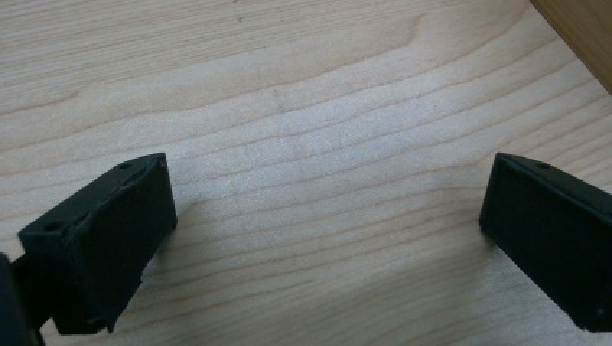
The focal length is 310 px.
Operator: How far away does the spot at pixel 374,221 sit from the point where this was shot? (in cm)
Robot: Roughly 9.4 cm from the viewpoint.
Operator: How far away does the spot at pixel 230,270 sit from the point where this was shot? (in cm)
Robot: Roughly 8.8 cm from the viewpoint.
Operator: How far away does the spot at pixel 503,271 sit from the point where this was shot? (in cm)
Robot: Roughly 9.0 cm from the viewpoint.
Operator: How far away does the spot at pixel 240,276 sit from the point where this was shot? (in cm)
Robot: Roughly 8.7 cm from the viewpoint.
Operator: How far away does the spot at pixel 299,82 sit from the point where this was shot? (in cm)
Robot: Roughly 11.3 cm from the viewpoint.
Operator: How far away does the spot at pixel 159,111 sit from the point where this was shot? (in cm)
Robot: Roughly 10.7 cm from the viewpoint.
